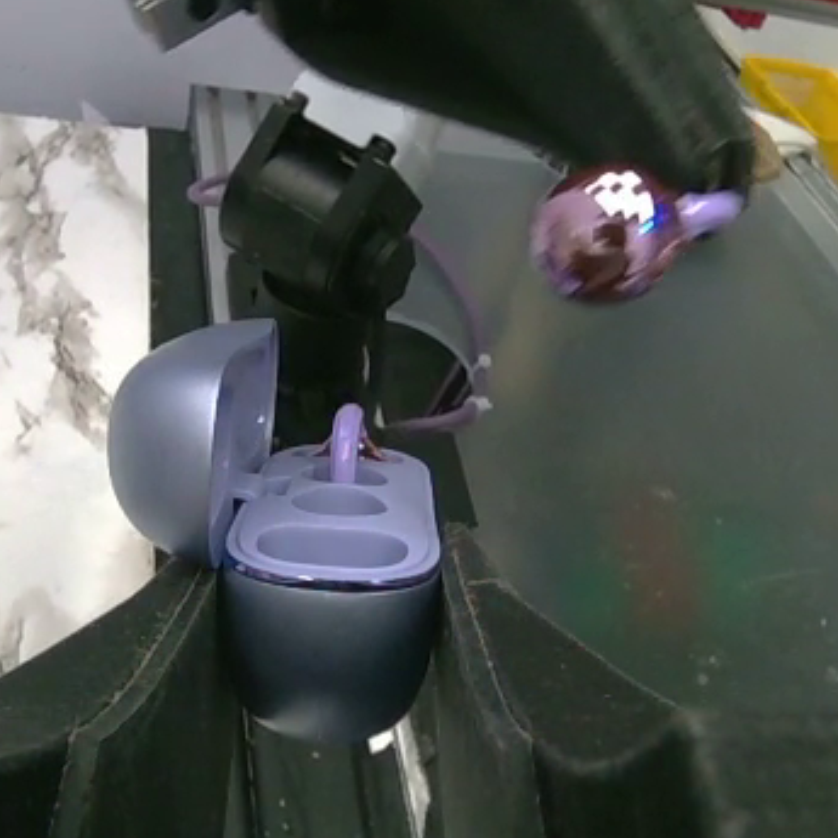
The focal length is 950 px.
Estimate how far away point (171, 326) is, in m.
0.539
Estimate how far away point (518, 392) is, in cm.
56.8
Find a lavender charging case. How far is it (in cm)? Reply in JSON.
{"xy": [331, 564], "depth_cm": 11.2}
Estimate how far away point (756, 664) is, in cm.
46.6
